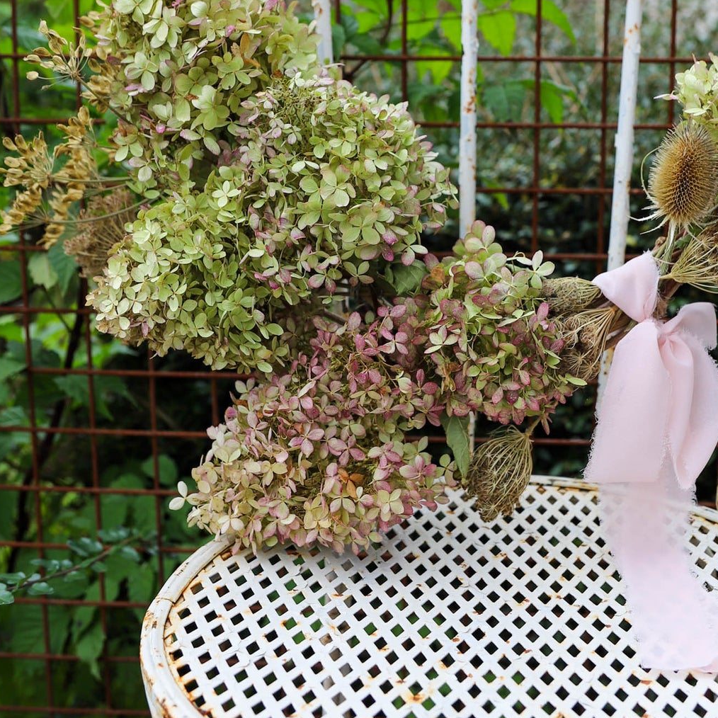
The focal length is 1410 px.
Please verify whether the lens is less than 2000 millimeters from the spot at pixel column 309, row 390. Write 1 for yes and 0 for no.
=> 1
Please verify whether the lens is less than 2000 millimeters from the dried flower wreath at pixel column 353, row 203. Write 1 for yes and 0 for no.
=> 1
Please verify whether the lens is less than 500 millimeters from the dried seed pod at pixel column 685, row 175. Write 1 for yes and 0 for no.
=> 0
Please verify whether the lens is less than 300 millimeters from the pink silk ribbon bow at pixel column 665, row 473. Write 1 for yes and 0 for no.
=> 0
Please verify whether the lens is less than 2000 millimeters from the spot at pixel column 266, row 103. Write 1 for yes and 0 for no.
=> 1
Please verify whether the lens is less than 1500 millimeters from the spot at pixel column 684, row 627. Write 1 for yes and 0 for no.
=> 1
